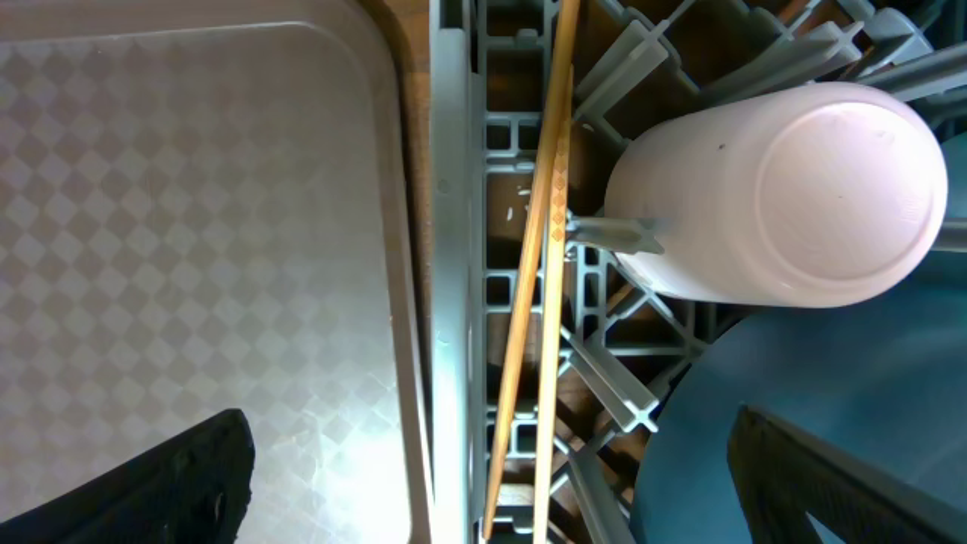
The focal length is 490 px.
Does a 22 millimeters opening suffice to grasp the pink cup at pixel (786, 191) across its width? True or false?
false
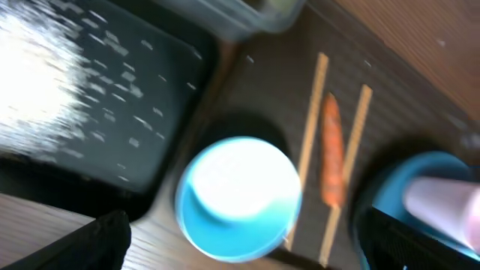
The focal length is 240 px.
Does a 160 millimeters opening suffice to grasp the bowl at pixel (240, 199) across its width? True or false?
true
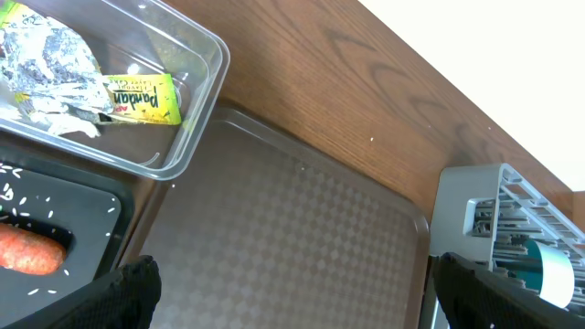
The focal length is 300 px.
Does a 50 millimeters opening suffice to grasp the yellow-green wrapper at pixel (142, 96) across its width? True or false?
false
